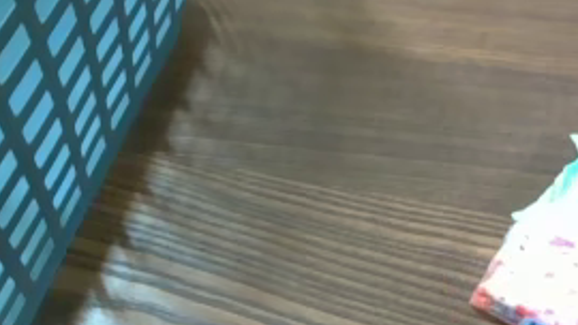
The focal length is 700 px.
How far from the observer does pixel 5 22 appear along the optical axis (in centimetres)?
26.2

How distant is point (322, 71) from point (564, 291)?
219mm

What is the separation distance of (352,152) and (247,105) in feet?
0.273

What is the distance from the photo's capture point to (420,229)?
1.457 ft

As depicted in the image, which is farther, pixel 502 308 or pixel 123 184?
pixel 123 184

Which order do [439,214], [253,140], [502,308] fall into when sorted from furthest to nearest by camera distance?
[253,140], [439,214], [502,308]

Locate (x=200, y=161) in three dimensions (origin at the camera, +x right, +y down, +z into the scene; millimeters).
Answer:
(-63, -1, 478)

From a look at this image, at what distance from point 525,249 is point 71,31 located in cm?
27.1

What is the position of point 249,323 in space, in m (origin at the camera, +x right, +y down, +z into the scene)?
(-0.025, 0.095, 0.412)

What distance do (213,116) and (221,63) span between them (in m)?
0.052

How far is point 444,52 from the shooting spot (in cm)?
52.3

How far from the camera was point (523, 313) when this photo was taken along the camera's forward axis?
0.392 m

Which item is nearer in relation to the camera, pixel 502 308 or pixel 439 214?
pixel 502 308

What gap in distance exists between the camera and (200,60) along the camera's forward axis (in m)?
0.529

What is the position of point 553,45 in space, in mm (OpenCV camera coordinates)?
(182, -82, 524)

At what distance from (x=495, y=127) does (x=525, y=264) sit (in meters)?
0.115

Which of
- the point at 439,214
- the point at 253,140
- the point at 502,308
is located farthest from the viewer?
the point at 253,140

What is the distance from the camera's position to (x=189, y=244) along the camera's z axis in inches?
17.40

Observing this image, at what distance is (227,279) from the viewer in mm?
429

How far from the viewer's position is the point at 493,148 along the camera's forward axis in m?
0.476

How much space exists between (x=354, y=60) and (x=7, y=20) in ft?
0.997

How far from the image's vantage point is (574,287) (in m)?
0.393
